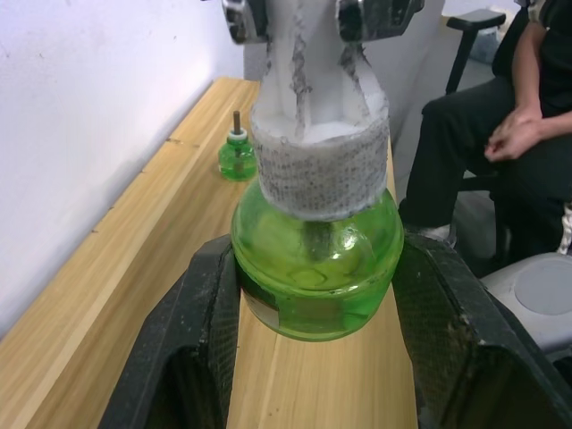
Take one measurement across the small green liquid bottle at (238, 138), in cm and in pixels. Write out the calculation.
Actual span ~ 7.4 cm
Endpoints: (238, 112), (238, 180)
Span in the image = 180 - 112 = 68 px
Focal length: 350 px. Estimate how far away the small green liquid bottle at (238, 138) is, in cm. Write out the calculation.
Depth = focal length * actual span / span in the image = 350 * 7.4 / 68 = 38.1 cm
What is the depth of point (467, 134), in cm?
88.4
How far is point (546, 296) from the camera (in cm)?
31.8
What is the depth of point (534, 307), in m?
0.323
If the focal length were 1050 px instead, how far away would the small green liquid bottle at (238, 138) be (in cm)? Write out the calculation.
Depth = focal length * actual span / span in the image = 1050 * 7.4 / 68 = 114.3 cm
